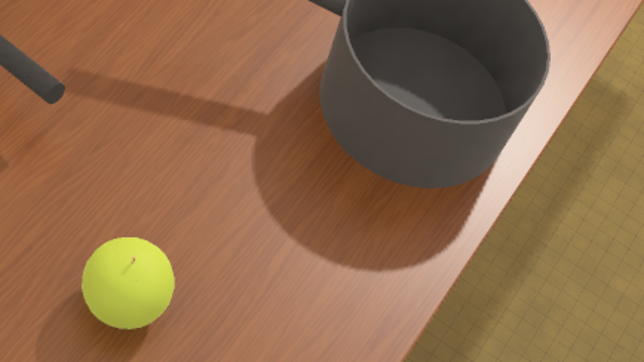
Prompt: From the camera, how far is the pot at (x=419, y=55), in m?
Response: about 1.5 metres

Prompt: How much farther off is the spot at pixel (x=564, y=137) than the spot at pixel (x=428, y=155), in m?
Response: about 1.1 metres

Prompt: depth of the spot at pixel (x=509, y=218)
Use m.
Response: about 2.3 metres

Prompt: Which sits further from the lens, the spot at pixel (x=98, y=316) or the spot at pixel (x=566, y=144)?
Response: the spot at pixel (x=566, y=144)

